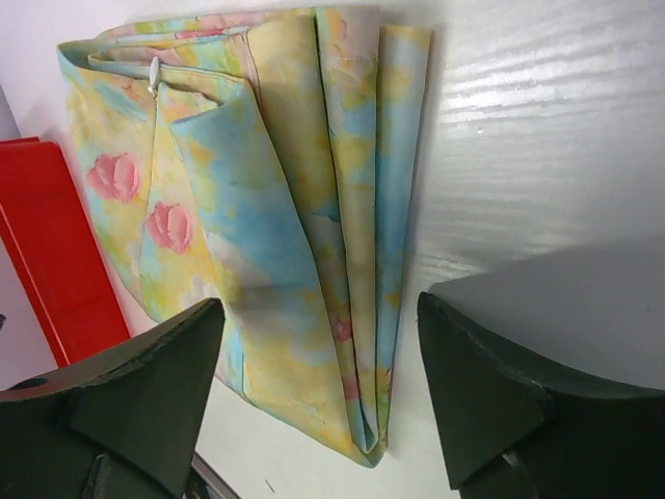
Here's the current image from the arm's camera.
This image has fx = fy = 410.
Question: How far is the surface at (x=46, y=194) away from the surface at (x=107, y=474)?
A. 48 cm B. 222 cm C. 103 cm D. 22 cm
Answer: A. 48 cm

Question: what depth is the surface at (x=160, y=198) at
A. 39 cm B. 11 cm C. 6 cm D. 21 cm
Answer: D. 21 cm

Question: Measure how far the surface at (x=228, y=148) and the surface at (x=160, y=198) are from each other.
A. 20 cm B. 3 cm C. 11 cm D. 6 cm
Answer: C. 11 cm

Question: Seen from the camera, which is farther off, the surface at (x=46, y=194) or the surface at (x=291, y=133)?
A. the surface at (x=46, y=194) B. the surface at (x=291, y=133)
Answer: A. the surface at (x=46, y=194)

